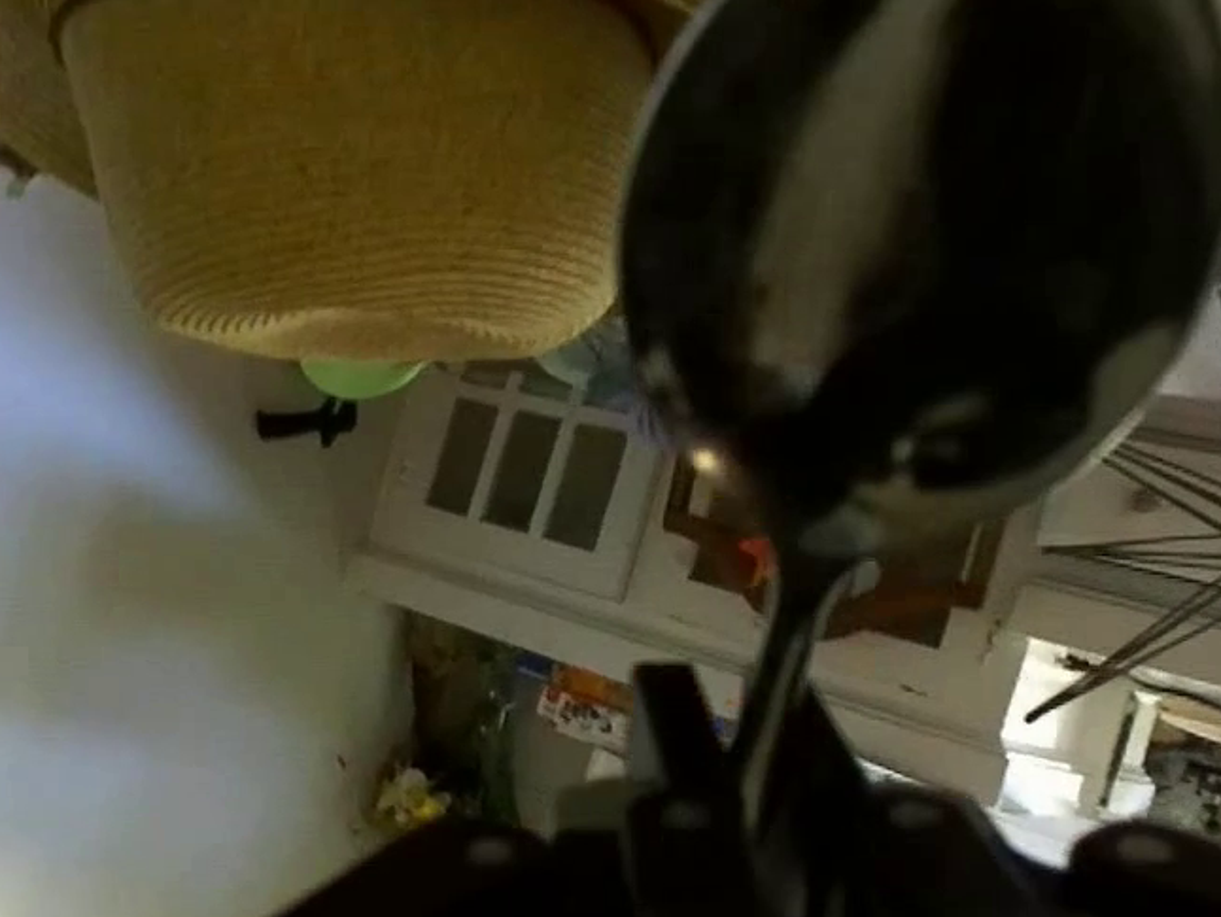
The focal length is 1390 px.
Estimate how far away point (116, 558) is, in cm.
192.2
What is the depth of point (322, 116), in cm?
37.9
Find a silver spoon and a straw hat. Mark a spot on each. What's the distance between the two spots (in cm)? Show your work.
Silver spoon: at (927, 216), depth ~ 12.7 cm
Straw hat: at (339, 121), depth ~ 37.9 cm
Difference across the image ~ 12.3 cm
Depth difference = 37.9 - 12.7 = 25.2 cm
Distance = sqrt(difference across the image**2 + depth difference**2) = sqrt(12.3**2 + 25.2**2) = 28.0 cm
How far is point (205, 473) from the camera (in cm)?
200.2
